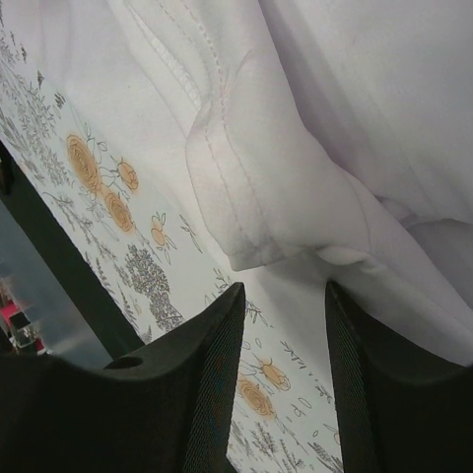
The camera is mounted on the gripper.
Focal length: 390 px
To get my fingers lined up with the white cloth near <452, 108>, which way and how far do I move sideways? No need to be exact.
For the fingers to line up with the white cloth near <452, 108>, the hand should shift 4 cm right.
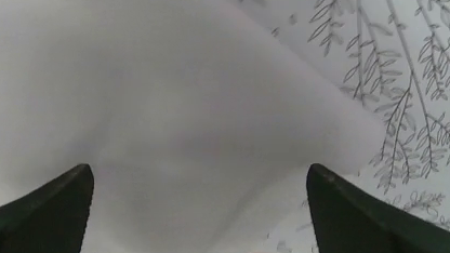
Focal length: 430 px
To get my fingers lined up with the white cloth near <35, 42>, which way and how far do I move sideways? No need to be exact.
For the fingers to line up with the white cloth near <35, 42>, the hand should shift 5 cm left.
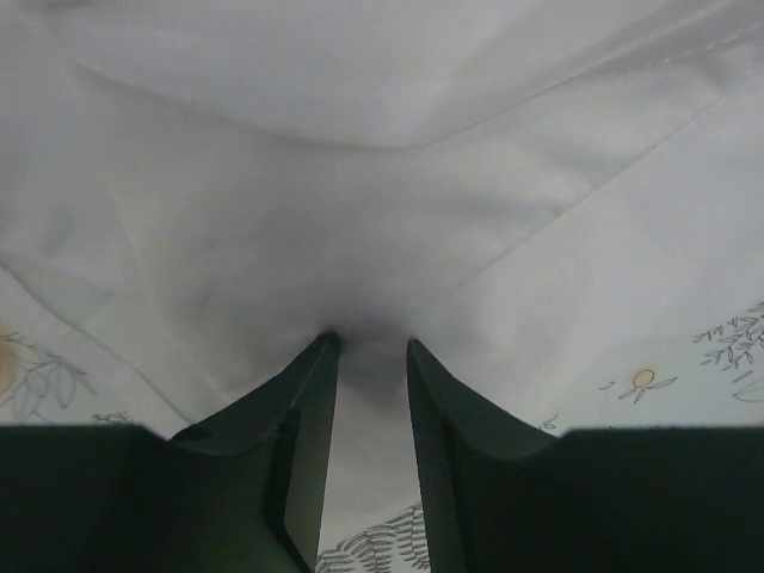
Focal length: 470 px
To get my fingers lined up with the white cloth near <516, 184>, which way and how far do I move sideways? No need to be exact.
For the fingers to line up with the white cloth near <516, 184>, the hand should shift 4 cm right.
